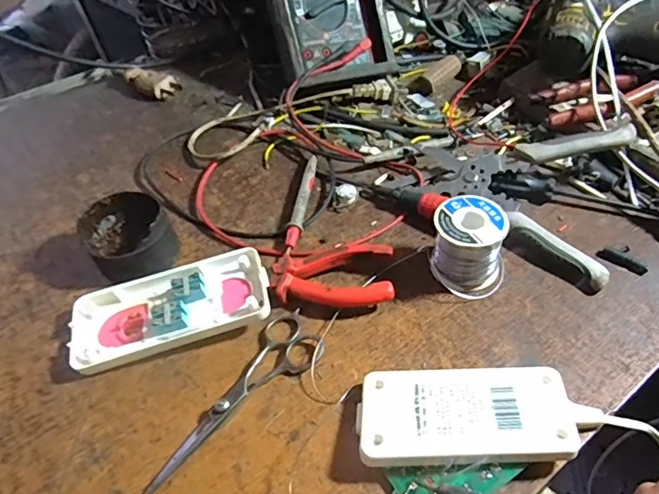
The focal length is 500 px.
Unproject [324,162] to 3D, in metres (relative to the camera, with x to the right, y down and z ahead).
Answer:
(-0.001, -0.074, 0.470)

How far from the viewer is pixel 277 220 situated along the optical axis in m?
0.433

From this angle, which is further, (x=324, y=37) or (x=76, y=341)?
(x=324, y=37)

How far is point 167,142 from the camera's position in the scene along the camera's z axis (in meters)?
0.521

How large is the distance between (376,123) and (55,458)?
14.52 inches

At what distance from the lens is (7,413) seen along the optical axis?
0.339 metres

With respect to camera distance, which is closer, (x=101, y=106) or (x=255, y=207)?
(x=255, y=207)

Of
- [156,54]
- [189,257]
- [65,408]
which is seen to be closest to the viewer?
[65,408]

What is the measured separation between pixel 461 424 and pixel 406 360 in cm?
6.4

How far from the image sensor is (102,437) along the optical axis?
31.9cm

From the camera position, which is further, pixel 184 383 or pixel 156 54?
pixel 156 54

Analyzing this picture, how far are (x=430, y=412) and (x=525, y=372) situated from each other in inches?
2.62

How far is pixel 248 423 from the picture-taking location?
0.313m

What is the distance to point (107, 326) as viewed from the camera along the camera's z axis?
0.370 meters

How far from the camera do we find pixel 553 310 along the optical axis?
0.343 metres

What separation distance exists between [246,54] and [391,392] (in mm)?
445

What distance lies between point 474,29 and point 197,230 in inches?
15.71

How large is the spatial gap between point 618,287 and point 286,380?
0.252 m

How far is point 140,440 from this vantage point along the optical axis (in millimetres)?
315

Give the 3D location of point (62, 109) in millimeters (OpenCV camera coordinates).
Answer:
(-262, -136, 581)

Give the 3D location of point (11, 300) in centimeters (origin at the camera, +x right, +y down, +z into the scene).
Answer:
(-22.1, 4.1, 40.2)

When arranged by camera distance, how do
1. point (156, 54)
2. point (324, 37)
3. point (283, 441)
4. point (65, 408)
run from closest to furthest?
point (283, 441), point (65, 408), point (324, 37), point (156, 54)

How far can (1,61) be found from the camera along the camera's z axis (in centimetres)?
172.2
